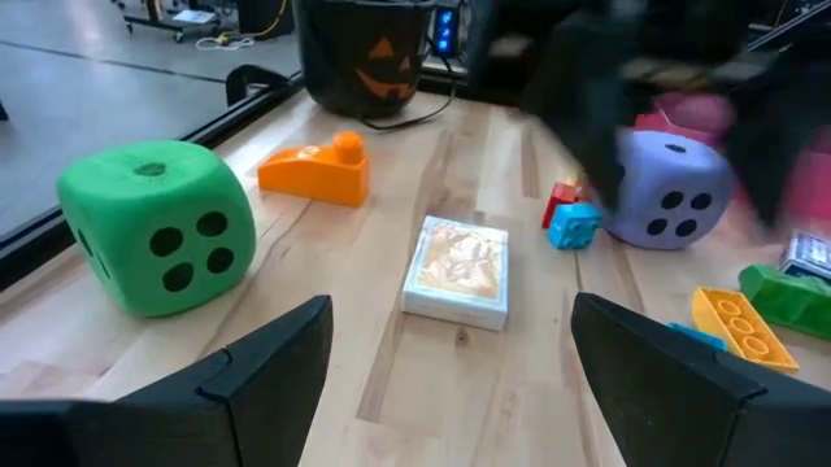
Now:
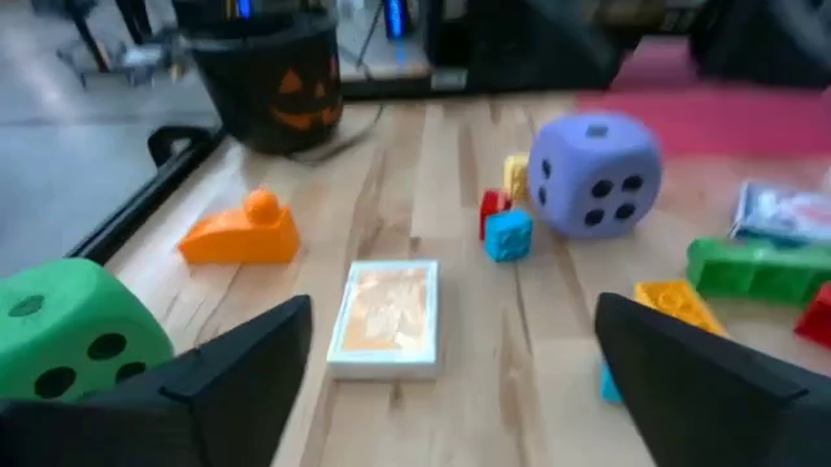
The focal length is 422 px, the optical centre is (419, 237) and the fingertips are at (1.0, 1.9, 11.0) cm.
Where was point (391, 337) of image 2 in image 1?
[464, 284]
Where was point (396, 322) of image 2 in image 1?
[469, 273]
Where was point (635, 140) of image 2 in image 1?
[712, 162]
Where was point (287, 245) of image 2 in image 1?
[360, 191]
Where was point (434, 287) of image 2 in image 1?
[505, 252]
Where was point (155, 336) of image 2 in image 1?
[249, 228]
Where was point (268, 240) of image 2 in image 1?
[346, 180]
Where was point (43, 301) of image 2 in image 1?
[165, 168]
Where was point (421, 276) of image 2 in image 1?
[493, 241]
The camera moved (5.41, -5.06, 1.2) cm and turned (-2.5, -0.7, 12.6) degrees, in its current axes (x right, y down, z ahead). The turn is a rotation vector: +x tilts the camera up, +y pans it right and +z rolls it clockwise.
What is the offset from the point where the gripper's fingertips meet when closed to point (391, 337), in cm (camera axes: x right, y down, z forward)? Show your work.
In image 1: (464, 284)
Lens distortion: small
Without the rotation = (464, 284) rotated by (2.5, 0.7, -12.6) degrees = (476, 254)
Parallax in x = 476 − 391 = 85 px
Pixels from centre = 476 − 419 = 57 px
Depth = (focal length × move right − pixels from centre × move ahead) ÷ parallax = (422 × 5.41 − 57 × 1.2) ÷ 85 = (2283.02 − 68.4) ÷ 85 = 2214.62 ÷ 85 = 26.1 cm
Right of the camera = (x − centre x) × depth ÷ focal length = (391 − 419) × 26.1 ÷ 422 = -1.7 cm
Down from the camera = (y − centre y) × depth ÷ focal length = (337 − 237) × 26.1 ÷ 422 = 6.2 cm
From the fingertips = (right, down, depth) − fingertips = (-1.7, 6.2, 26.1) − (1.0, 1.9, 11.0) = (-2.7, 4.3, 15.1) cm
Would the fingertips close on that exact spot? no
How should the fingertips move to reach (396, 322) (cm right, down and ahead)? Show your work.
In image 1: (469, 273)
Lens distortion: small
Without the rotation = (469, 273) rotated by (2.5, 0.7, -12.6) degrees = (479, 242)
Parallax in x = 479 − 396 = 83 px
Pixels from centre = 479 − 419 = 60 px
Depth = (focal length × move right − pixels from centre × move ahead) ÷ parallax = (422 × 5.41 − 60 × 1.2) ÷ 83 = (2283.02 − 72) ÷ 83 = 2211.02 ÷ 83 = 26.6 cm
Right of the camera = (x − centre x) × depth ÷ focal length = (396 − 419) × 26.6 ÷ 422 = -1.4 cm
Down from the camera = (y − centre y) × depth ÷ focal length = (322 − 237) × 26.6 ÷ 422 = 5.4 cm
From the fingertips = (right, down, depth) − fingertips = (-1.4, 5.4, 26.6) − (1.0, 1.9, 11.0) = (-2.4, 3.5, 15.6) cm
Would the fingertips close on that exact spot? no
